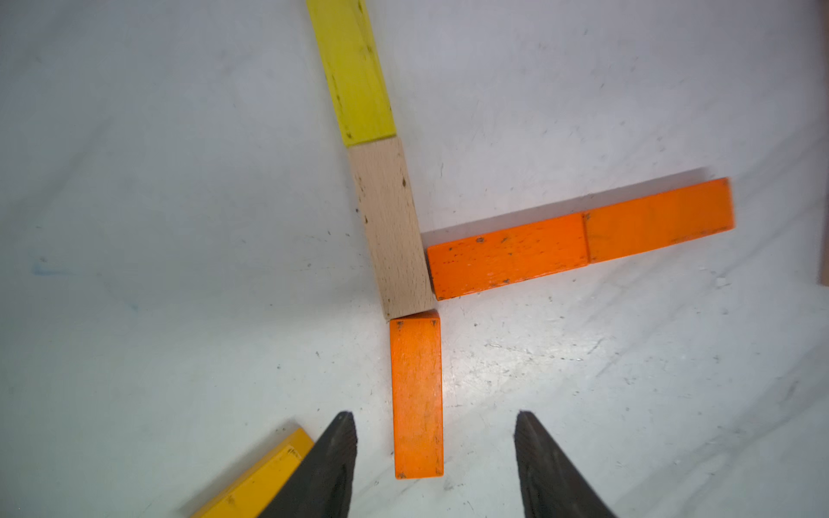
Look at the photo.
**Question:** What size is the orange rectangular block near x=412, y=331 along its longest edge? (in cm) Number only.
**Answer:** 8.9

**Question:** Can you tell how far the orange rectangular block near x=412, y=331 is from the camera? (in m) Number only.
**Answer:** 0.159

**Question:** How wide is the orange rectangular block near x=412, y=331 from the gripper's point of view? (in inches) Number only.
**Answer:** 1.1

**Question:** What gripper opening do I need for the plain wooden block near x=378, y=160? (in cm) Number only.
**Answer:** 2.7

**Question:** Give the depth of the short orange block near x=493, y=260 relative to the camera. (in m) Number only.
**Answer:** 0.158

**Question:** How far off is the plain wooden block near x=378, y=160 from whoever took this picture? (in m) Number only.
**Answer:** 0.146

